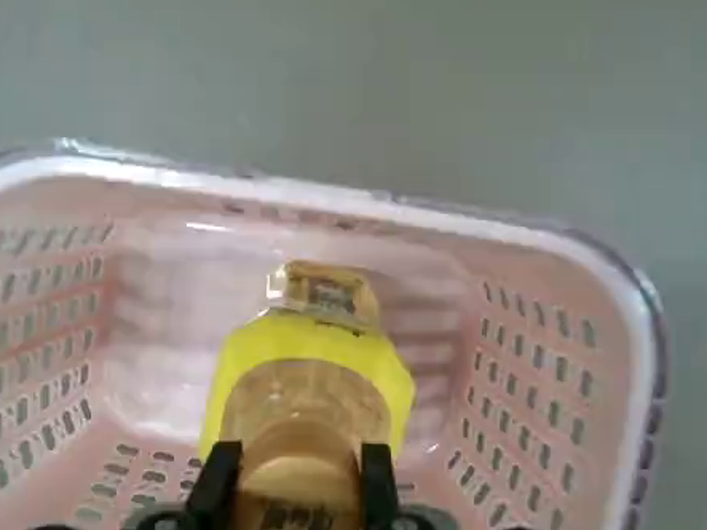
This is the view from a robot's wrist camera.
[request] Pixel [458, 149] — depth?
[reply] approx. 405 millimetres
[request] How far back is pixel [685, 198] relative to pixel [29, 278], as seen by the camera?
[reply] approx. 136 millimetres
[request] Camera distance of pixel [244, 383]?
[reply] approx. 168 millimetres
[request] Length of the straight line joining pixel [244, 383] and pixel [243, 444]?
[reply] approx. 26 millimetres
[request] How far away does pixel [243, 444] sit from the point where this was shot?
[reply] approx. 145 millimetres
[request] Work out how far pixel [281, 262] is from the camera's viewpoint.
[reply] approx. 395 millimetres
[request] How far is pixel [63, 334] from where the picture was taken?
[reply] approx. 335 millimetres
